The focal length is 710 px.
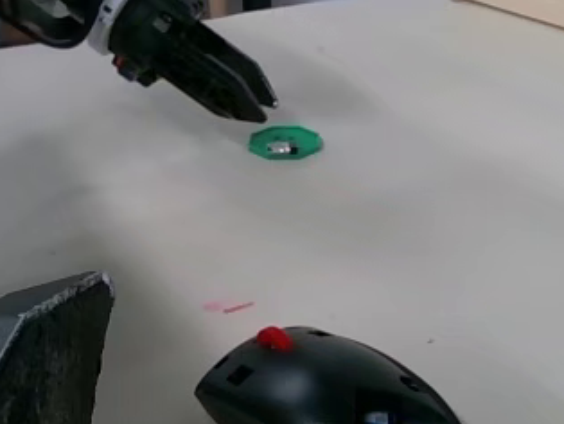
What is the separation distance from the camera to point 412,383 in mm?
228

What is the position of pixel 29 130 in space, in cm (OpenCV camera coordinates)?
(-17.1, -5.5, 48.0)

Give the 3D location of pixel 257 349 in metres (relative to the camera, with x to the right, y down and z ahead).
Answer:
(-0.009, 0.048, 0.247)

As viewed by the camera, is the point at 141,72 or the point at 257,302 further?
the point at 141,72

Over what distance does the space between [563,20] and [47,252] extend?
562 mm

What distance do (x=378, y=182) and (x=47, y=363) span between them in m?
0.35

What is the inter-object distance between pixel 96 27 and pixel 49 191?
10.3cm

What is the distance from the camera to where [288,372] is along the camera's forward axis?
23.0cm

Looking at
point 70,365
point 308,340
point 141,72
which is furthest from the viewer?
point 141,72

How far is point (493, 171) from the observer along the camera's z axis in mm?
427

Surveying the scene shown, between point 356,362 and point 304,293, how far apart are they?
3.51 inches

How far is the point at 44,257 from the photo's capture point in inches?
13.79

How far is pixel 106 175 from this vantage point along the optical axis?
0.42m

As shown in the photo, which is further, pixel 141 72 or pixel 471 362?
pixel 141 72

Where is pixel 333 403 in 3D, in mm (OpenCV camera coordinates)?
(16, 59, 216)

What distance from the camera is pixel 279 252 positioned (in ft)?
1.15

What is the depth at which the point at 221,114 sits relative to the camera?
46.8cm

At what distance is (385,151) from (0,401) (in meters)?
0.40

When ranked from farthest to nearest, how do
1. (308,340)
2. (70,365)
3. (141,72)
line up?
(141,72), (308,340), (70,365)

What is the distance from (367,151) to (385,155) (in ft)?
0.04

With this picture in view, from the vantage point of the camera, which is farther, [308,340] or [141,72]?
[141,72]

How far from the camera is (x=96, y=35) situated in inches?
16.91

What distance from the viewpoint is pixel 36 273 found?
0.34m
